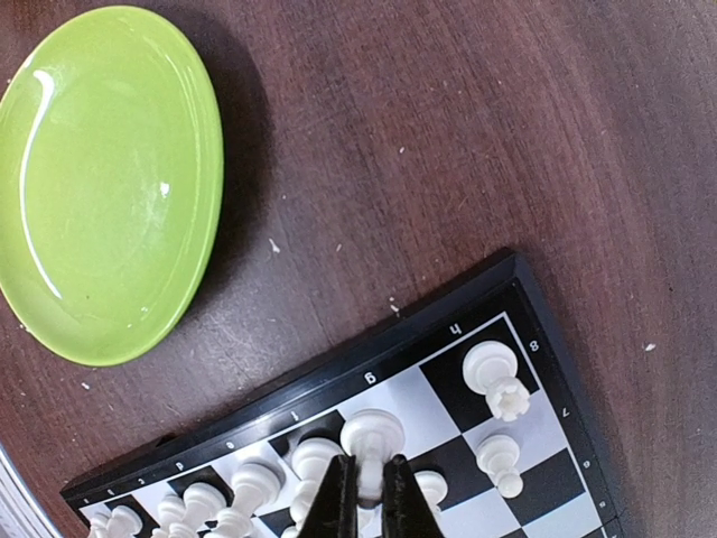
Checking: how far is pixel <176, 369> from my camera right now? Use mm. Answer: 145 mm
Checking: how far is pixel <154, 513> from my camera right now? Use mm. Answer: 142 mm
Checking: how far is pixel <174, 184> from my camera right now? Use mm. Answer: 126 mm
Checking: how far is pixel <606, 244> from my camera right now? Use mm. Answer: 124 mm
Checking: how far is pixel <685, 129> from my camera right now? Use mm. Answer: 114 mm
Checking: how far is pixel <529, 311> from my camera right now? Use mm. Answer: 114 mm
